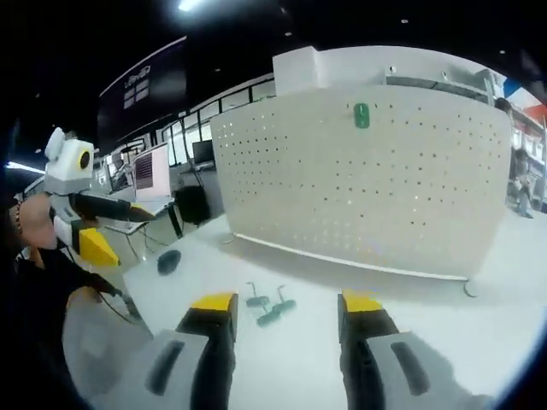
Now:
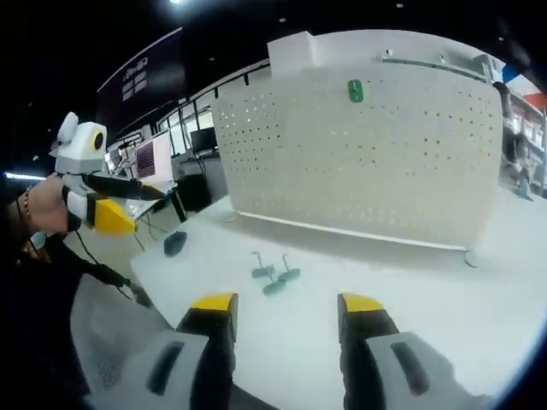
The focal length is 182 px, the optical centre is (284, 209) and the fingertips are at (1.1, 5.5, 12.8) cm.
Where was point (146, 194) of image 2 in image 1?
[134, 216]
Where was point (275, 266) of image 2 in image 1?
[270, 297]
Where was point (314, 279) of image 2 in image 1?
[309, 308]
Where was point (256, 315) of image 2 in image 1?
[252, 343]
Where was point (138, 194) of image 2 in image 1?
[127, 216]
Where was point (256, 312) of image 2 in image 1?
[251, 340]
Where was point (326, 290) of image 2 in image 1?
[323, 317]
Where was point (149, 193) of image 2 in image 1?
[137, 215]
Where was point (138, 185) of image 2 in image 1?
[127, 207]
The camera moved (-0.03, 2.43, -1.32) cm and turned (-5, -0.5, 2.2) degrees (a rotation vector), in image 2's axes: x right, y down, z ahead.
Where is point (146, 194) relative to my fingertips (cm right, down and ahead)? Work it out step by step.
Same point in image 1: (134, 216)
Lens distortion: too large to triangulate
Depth by eye: about 21.4 cm
Right of the camera: about -20.9 cm
Down from the camera: about -2.3 cm
From the fingertips = (right, down, depth) - fingertips = (-20.9, -2.3, 21.4) - (1.1, 5.5, 12.8) = (-22.0, -7.8, 8.6) cm
Would the fingertips close on that exact spot? no
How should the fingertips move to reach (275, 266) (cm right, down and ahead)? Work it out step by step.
Same point in image 1: (270, 297)
Lens distortion: too large to triangulate
Depth by eye: about 35.4 cm
Right of the camera: about -1.9 cm
Down from the camera: about 11.4 cm
From the fingertips = (right, down, depth) - fingertips = (-1.9, 11.4, 35.4) - (1.1, 5.5, 12.8) = (-3.0, 5.9, 22.6) cm
Would the fingertips close on that exact spot? no
